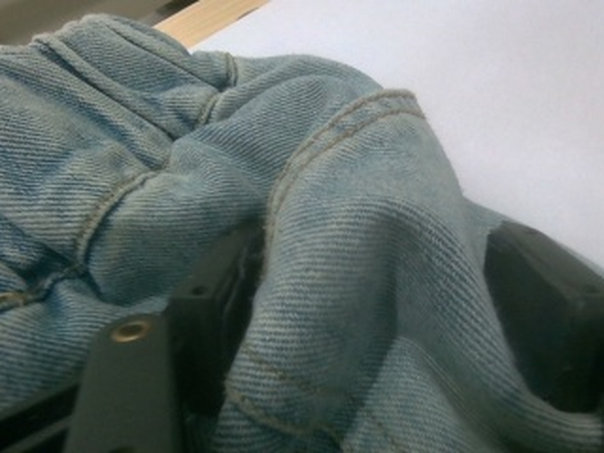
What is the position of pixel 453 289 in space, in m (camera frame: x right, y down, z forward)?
(0.027, 0.011, 0.071)

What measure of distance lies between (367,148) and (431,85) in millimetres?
153

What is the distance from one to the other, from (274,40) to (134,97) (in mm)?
171

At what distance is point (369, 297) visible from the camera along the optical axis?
0.076 metres

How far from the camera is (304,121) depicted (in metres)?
0.114

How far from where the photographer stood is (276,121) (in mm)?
113

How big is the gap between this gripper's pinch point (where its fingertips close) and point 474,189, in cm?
8.2

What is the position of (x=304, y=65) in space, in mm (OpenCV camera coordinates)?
(1, -52, 132)

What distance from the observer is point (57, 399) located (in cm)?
6.7

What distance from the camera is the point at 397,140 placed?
87mm

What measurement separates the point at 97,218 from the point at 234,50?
0.206m

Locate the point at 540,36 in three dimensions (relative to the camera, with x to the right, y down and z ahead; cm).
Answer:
(14.0, -11.1, 22.7)

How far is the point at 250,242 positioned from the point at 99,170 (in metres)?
0.041

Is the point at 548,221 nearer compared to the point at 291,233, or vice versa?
the point at 291,233

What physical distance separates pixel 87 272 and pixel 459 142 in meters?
0.160

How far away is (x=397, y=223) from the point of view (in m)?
0.072

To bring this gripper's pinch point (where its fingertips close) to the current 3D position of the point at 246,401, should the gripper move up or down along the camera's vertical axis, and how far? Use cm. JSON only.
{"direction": "down", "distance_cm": 2.3}

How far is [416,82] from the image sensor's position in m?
0.220

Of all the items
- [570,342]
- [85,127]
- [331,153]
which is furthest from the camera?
[85,127]

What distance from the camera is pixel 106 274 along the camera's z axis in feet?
0.327

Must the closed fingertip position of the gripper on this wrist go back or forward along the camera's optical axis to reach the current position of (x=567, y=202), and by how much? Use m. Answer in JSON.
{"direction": "forward", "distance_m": 0.045}

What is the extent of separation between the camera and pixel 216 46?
27.7 cm

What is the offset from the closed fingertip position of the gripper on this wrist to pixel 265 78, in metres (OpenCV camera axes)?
(-0.030, -0.054, 0.017)

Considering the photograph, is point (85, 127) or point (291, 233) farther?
point (85, 127)

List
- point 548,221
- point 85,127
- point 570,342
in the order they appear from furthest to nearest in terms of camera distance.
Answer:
1. point 548,221
2. point 85,127
3. point 570,342

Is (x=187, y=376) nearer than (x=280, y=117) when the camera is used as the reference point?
Yes
